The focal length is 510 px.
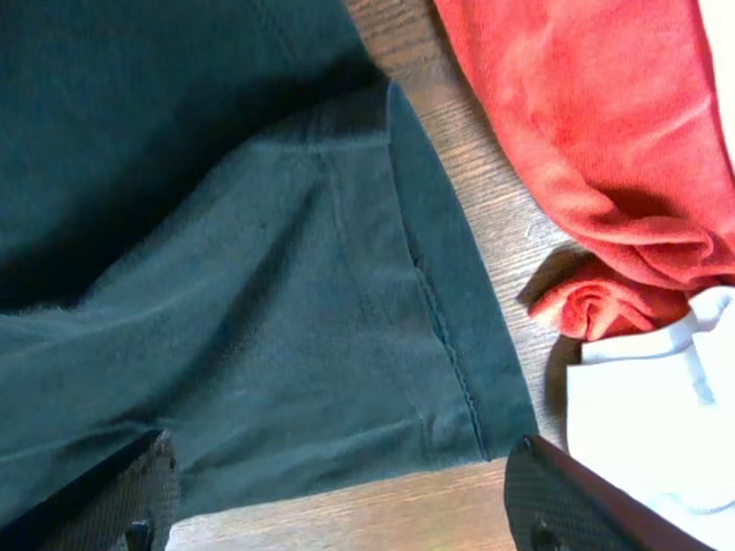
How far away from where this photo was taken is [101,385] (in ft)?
0.746

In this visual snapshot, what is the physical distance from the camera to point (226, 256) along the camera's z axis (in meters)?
0.194

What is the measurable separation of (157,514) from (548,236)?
0.507ft

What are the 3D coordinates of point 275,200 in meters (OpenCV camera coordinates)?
(-0.033, -0.027, 0.181)

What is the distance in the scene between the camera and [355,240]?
0.622 feet

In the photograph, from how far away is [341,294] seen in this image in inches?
7.93

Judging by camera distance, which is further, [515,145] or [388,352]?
[388,352]

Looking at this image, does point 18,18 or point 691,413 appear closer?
point 18,18

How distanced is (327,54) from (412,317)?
10.3 centimetres

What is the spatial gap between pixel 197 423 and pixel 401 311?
114 mm

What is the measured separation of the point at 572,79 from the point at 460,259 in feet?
0.227

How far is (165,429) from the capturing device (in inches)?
9.42

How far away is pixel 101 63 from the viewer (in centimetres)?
16.1

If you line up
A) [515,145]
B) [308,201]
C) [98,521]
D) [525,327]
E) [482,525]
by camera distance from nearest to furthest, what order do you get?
[98,521] < [515,145] < [308,201] < [525,327] < [482,525]

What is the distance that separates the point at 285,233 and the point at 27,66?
102mm

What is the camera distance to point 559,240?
0.619 ft

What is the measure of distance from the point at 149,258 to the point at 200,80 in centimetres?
6.8

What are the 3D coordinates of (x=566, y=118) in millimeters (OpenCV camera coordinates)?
(63, -50, 165)

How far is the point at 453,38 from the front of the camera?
15.3 centimetres

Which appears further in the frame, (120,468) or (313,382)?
(313,382)

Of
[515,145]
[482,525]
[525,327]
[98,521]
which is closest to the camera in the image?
[98,521]

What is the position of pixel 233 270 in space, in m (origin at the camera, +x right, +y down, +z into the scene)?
(-0.053, -0.002, 0.197)

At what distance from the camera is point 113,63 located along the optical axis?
161 mm
